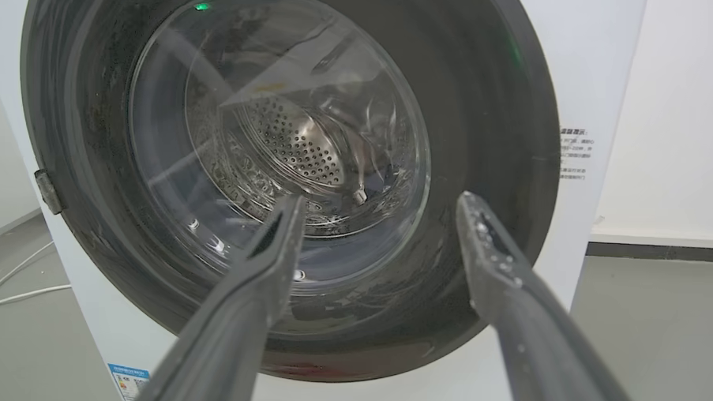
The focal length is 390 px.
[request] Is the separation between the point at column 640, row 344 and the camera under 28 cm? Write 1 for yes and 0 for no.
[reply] 0
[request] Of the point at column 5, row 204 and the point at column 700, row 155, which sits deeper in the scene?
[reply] The point at column 5, row 204 is farther.
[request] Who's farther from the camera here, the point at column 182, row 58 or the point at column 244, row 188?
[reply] The point at column 244, row 188, by depth.
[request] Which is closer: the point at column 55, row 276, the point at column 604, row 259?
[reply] The point at column 604, row 259.
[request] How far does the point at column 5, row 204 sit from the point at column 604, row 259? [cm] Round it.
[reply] Roughly 160 cm.
